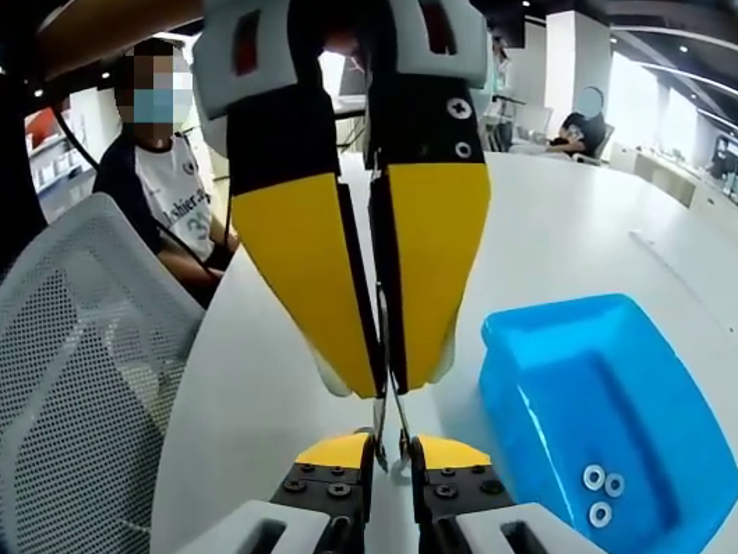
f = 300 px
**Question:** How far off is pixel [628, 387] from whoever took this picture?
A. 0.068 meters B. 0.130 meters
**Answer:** B

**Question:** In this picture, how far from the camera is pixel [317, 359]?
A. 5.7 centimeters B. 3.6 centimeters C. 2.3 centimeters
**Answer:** A

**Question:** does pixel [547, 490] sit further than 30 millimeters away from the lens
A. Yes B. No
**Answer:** A

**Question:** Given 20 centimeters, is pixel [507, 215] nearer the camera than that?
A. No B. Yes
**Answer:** A

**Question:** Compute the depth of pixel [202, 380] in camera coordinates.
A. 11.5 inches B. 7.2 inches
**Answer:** B

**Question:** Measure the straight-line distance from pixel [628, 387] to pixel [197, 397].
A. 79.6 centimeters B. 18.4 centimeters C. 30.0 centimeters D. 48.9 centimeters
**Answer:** C

